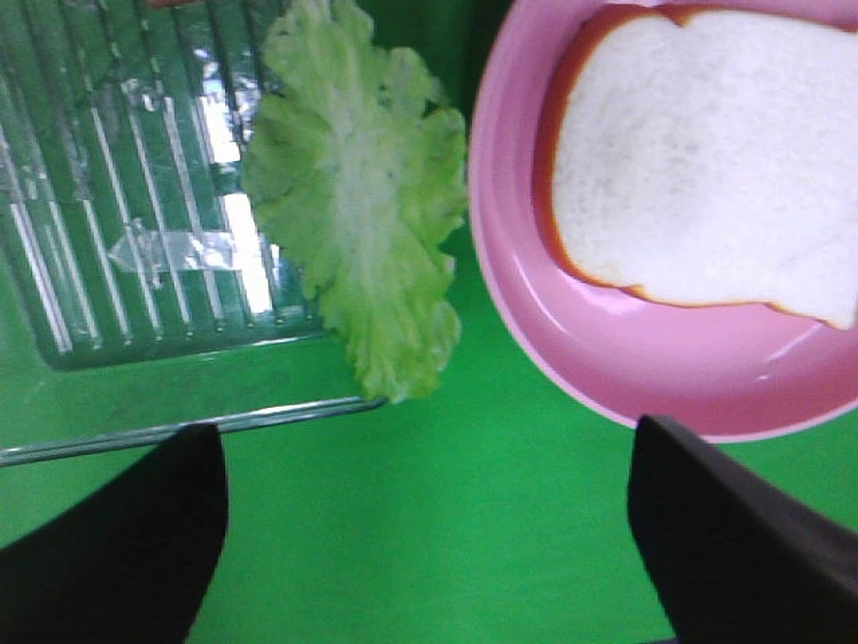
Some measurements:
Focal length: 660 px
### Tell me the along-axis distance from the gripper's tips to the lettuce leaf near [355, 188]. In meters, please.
Roughly 0.084m

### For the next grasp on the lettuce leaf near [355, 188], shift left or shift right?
Left

